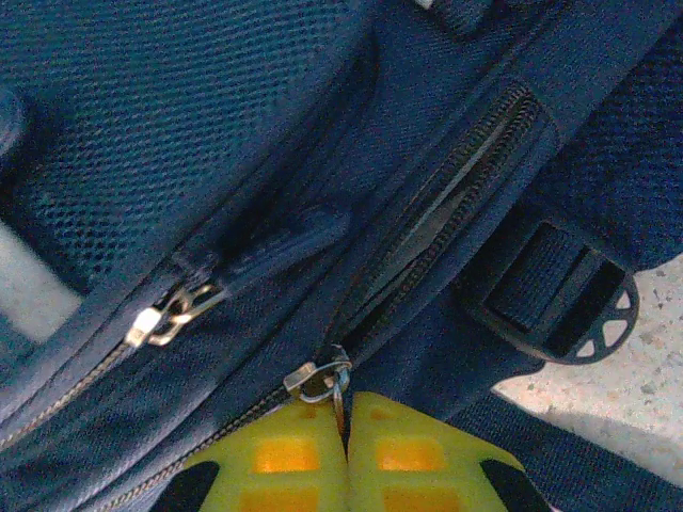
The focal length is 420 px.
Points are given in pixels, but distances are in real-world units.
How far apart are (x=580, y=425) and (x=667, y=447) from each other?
1.03 inches

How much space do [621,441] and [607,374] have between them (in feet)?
0.071

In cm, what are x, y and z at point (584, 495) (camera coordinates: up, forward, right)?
(-7.7, 13.6, 7.9)

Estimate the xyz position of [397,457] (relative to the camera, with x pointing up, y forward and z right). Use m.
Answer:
(-0.033, 0.070, 0.009)

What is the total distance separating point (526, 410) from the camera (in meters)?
0.147

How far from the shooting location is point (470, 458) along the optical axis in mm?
63

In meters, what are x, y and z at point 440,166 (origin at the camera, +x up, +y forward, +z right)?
(0.022, 0.100, 0.023)

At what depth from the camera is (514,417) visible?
146 millimetres

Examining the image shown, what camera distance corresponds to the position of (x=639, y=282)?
144 mm

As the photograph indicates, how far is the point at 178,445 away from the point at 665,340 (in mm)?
154

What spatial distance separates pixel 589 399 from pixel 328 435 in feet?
0.378

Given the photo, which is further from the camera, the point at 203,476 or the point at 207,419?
the point at 207,419

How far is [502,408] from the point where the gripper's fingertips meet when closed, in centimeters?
8.0

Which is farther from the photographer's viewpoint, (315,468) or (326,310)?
(326,310)

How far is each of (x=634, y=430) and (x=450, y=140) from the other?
0.118 metres

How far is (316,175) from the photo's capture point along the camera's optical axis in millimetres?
96

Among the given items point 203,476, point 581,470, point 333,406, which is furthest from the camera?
point 581,470

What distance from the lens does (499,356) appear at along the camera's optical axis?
0.142 metres

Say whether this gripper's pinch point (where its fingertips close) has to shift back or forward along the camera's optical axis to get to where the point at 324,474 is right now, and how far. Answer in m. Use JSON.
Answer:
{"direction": "back", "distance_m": 0.033}

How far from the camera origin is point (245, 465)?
64 millimetres

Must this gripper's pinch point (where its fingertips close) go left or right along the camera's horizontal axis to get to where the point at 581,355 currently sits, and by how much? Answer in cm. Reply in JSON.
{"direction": "right", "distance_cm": 8.1}

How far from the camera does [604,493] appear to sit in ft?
0.443

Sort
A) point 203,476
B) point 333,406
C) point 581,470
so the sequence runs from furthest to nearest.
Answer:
point 581,470 > point 333,406 > point 203,476

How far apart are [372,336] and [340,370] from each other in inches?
0.69

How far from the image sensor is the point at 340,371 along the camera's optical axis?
0.088 meters

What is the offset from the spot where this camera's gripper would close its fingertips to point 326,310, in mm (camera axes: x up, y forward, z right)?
(23, 3, -5)

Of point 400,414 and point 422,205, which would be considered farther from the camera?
point 422,205
